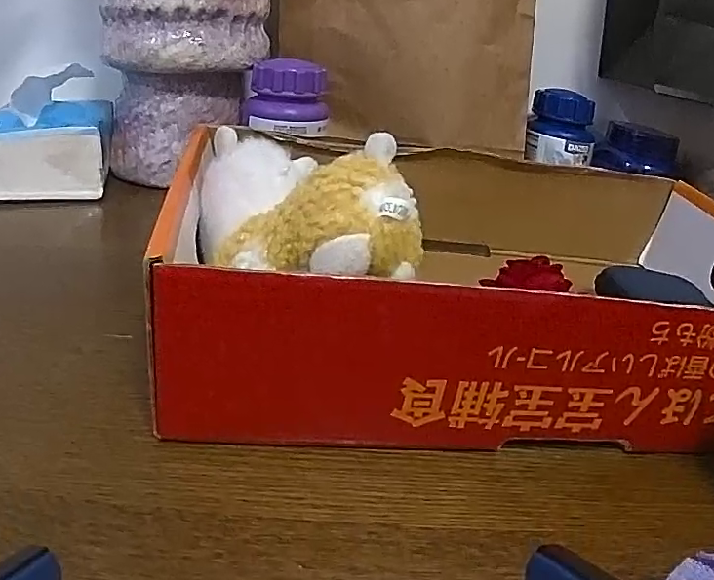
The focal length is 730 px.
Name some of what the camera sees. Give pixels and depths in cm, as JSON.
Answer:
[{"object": "tissue box", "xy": [42, 152], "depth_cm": 47.4}, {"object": "orange cardboard box", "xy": [495, 376], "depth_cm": 25.3}]

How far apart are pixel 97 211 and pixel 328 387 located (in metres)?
0.300

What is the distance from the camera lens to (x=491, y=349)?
0.248m

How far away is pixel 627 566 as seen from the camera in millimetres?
220

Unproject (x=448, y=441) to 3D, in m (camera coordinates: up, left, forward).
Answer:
(-0.056, -0.034, 0.266)

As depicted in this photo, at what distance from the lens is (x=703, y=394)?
26.9 cm

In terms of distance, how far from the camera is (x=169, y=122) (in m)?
0.517

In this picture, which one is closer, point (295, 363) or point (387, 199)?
point (295, 363)

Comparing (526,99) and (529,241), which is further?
(526,99)

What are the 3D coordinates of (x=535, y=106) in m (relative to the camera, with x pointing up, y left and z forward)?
(0.156, -0.151, 0.590)

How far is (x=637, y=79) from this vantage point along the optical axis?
538 millimetres

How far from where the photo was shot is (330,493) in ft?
0.786

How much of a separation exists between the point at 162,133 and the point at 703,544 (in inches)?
17.48

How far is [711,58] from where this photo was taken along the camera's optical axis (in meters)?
0.502

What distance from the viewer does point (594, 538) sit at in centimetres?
23.2

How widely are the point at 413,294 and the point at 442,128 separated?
34.7cm

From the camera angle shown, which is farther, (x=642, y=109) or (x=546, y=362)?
(x=642, y=109)

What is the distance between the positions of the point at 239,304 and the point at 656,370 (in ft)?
0.516
